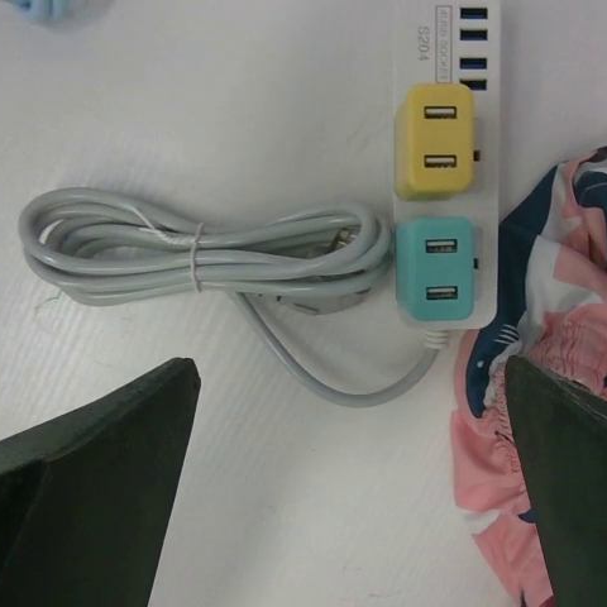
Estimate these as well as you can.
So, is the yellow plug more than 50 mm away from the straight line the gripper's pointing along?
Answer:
No.
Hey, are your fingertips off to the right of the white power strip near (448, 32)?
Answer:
No.
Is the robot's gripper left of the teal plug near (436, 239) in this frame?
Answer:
Yes.
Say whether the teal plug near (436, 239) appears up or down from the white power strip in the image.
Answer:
Down.
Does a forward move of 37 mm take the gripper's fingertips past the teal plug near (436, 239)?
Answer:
No.
